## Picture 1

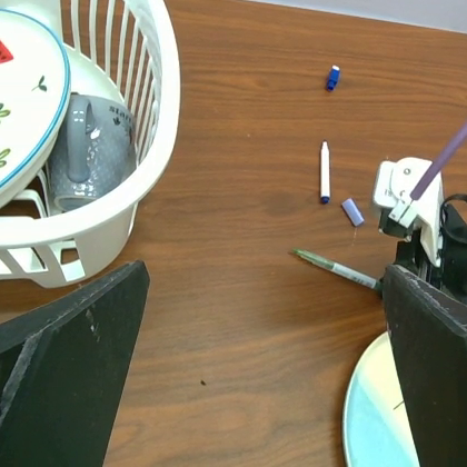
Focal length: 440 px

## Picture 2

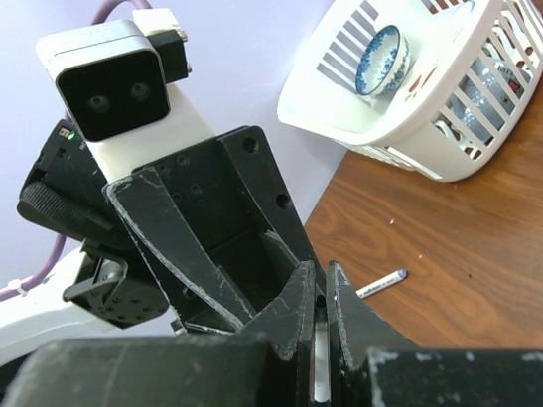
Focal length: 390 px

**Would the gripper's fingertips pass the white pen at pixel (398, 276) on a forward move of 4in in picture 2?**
No.

